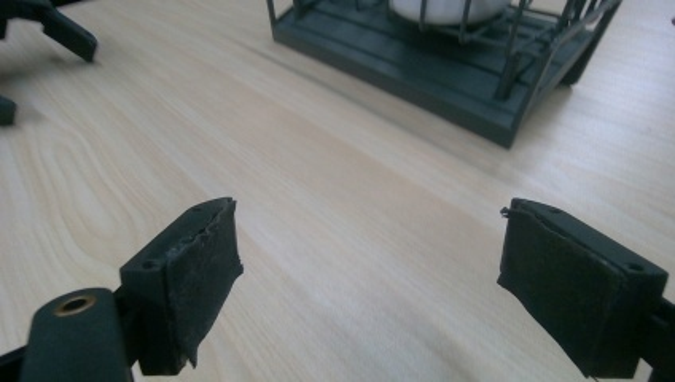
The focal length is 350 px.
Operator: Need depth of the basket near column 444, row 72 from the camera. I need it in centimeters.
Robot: It's 22.3 centimeters away.
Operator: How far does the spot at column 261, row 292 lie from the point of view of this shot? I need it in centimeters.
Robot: The camera is 14.4 centimeters from the spot at column 261, row 292.
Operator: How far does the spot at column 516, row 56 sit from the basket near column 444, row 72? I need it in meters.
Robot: The distance is about 0.049 meters.
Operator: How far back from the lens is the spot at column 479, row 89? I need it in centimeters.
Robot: About 20.8 centimeters.
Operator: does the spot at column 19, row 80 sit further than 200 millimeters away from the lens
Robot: yes
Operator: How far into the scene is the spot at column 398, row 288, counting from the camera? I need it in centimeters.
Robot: The depth is 14.2 centimeters.
